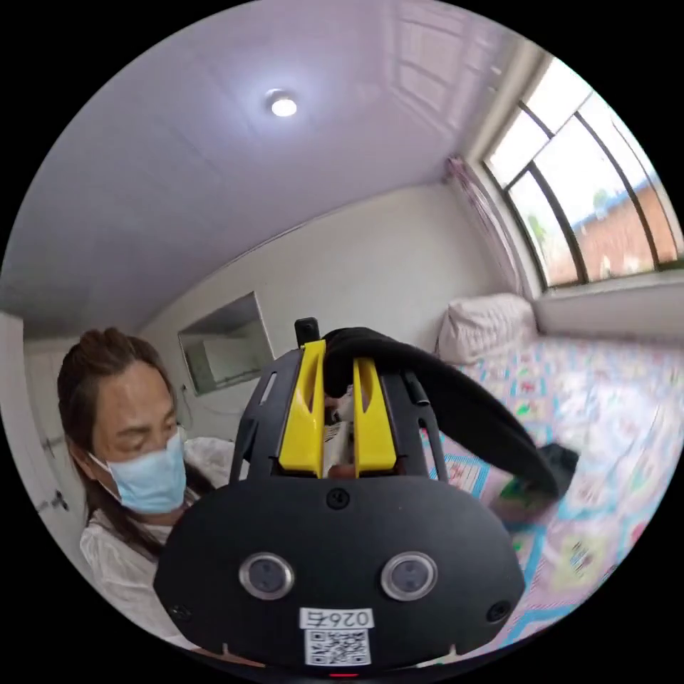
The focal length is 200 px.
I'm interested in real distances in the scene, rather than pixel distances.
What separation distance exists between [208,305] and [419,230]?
3.17m

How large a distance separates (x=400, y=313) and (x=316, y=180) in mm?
1811

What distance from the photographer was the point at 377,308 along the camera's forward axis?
2341 mm

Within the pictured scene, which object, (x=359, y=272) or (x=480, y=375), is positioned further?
(x=359, y=272)

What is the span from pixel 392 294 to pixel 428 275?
0.51m

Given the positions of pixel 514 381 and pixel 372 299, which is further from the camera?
pixel 372 299

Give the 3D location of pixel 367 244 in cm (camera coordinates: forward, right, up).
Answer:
(225.7, 32.3, 128.6)

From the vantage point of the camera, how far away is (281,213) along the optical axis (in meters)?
2.09

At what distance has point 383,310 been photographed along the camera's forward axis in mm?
2332

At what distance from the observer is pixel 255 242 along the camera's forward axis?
7.931ft

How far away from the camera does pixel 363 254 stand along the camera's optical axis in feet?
7.47

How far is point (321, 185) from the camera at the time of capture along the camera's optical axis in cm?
181.4

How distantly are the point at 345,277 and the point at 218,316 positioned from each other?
1988 millimetres

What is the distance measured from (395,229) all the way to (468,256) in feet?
3.19

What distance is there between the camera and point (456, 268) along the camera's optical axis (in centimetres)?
208.7

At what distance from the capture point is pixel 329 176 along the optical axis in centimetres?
171.2

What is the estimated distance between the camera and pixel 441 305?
7.206 ft

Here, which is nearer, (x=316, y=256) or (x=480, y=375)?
(x=480, y=375)

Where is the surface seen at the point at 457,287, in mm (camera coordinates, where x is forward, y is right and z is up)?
(2119, 1402, 749)

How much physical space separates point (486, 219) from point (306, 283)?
2300 millimetres

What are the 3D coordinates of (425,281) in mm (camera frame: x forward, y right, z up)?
(2196, 1004, 810)
